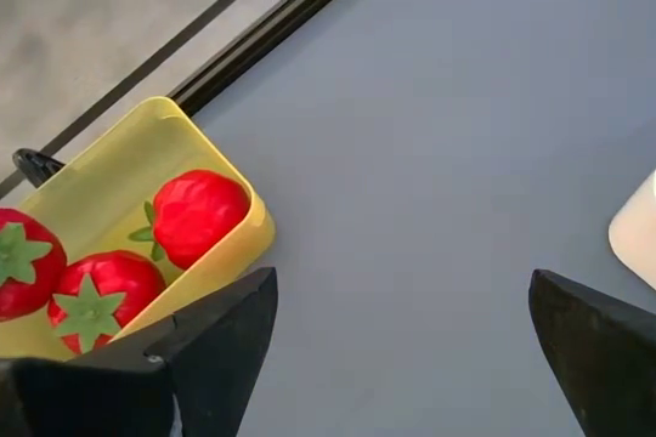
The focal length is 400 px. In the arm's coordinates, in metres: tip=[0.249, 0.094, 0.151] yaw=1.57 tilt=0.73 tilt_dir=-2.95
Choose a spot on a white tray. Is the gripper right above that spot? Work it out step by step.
White tray: at (655, 243)
Where the gripper would land: (416, 339)
Error right in the image ≈ 0.126 m
Error up in the image ≈ 0.041 m
Image right, in the arm's axes = (cos(yaw), sin(yaw)) = (cos(1.57), sin(1.57)) = (0.001, 1.000)
Image up, in the arm's axes = (-sin(yaw), cos(yaw)) = (-1.000, 0.001)
Move = error right × image right + error up × image up = 0.126 × (0.001, 1.000) + 0.041 × (-1.000, 0.001) = (-0.041, 0.126) m
Goal = tip + move = (0.249, 0.094) + (-0.041, 0.126) = (0.208, 0.220) m
Length of the move = √((-0.041)² + 0.126²) = 0.133 m
Lined up (within 0.02 m)? 0.133 ≥ 0.02, so no
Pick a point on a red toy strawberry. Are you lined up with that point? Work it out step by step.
Red toy strawberry: at (113, 284)
Where the gripper would land: (416, 339)
Error right in the image ≈ -0.186 m
Error up in the image ≈ 0.031 m
Image right, in the arm's axes = (cos(yaw), sin(yaw)) = (cos(1.57), sin(1.57)) = (0.001, 1.000)
Image up, in the arm's axes = (-sin(yaw), cos(yaw)) = (-1.000, 0.001)
Move = error right × image right + error up × image up = -0.186 × (0.001, 1.000) + 0.031 × (-1.000, 0.001) = (-0.031, -0.186) m
Goal = tip + move = (0.249, 0.094) + (-0.031, -0.186) = (0.218, -0.092) m
Length of the move = √((-0.031)² + (-0.186)²) = 0.189 m
Lined up (within 0.02 m)? 0.189 ≥ 0.02, so no
